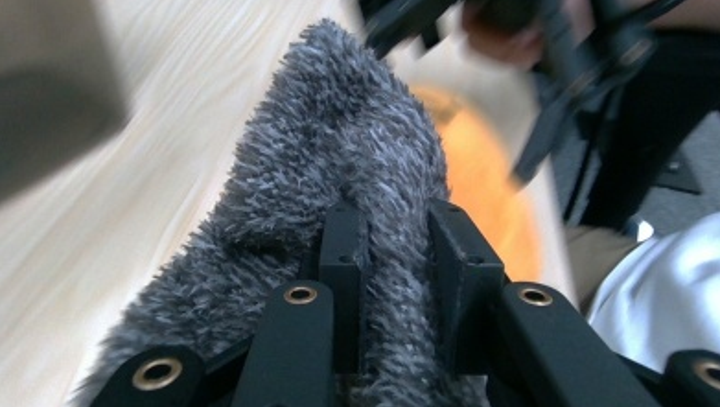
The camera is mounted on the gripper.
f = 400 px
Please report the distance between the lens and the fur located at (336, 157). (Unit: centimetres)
Around 10.9 cm.
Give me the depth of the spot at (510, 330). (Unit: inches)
Around 2.6 in.
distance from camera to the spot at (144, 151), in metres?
Around 0.262 m.
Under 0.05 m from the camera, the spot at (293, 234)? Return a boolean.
False
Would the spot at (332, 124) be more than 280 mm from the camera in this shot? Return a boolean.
False
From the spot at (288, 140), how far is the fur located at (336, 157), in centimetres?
Around 1.4 cm.
